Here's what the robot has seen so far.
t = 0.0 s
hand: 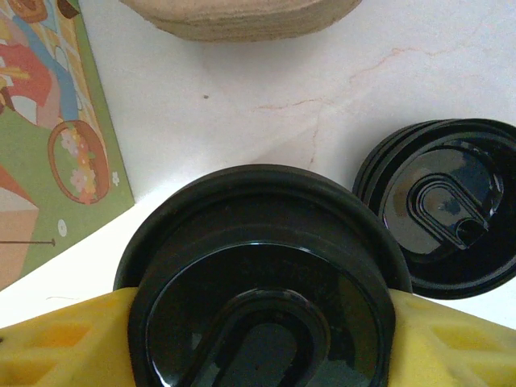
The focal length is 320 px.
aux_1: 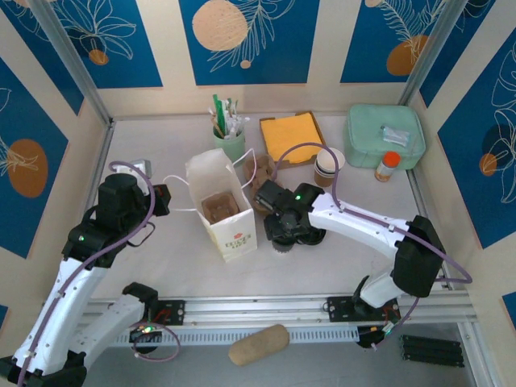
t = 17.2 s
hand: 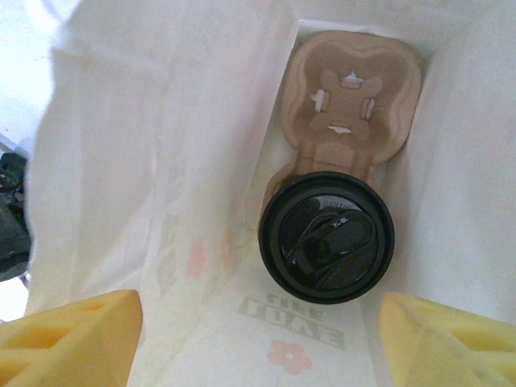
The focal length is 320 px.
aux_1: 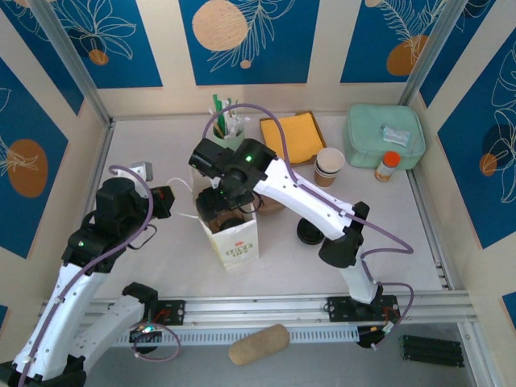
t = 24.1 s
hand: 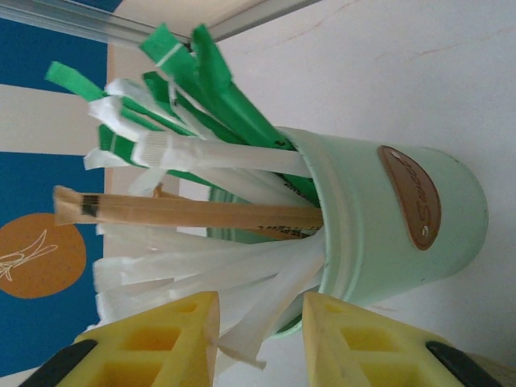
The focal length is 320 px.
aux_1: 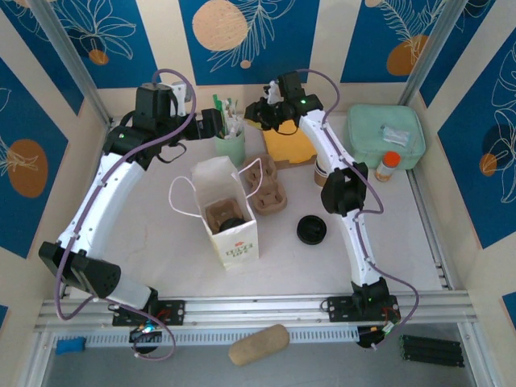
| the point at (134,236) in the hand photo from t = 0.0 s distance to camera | 89 millimetres. |
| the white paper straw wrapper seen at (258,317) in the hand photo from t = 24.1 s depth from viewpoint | 105 millimetres. |
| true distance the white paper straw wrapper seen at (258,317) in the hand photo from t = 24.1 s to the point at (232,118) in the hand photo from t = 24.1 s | 71 millimetres. |
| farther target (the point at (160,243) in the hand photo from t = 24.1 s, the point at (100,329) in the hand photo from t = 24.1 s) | The point at (160,243) in the hand photo from t = 24.1 s. |
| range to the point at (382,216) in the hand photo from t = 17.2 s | 201 millimetres. |
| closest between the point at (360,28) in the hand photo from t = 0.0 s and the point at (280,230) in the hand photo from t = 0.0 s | The point at (280,230) in the hand photo from t = 0.0 s. |
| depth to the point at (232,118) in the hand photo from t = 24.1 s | 118 millimetres. |
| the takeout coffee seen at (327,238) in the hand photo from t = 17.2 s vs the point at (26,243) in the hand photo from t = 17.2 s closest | The takeout coffee seen at (327,238) in the hand photo from t = 17.2 s. |
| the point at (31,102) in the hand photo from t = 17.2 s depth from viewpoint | 369 millimetres. |
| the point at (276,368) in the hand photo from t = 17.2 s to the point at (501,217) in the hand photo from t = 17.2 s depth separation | 60 millimetres. |
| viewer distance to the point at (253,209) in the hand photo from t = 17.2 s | 333 millimetres. |
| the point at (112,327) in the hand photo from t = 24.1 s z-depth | 69 millimetres. |
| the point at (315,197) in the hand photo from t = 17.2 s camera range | 205 millimetres. |
